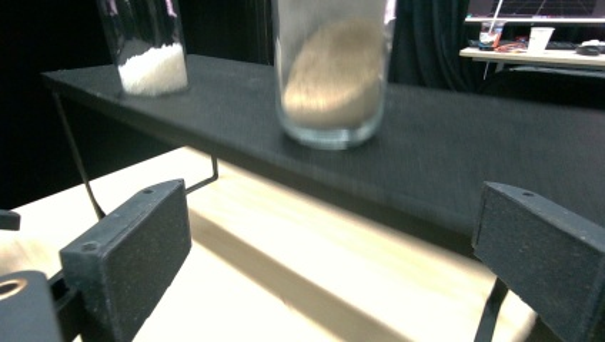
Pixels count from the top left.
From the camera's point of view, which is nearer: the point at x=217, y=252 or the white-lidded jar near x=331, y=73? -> The white-lidded jar near x=331, y=73
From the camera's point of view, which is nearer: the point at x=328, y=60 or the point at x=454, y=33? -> The point at x=328, y=60
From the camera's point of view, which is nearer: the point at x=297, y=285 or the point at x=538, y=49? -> The point at x=297, y=285
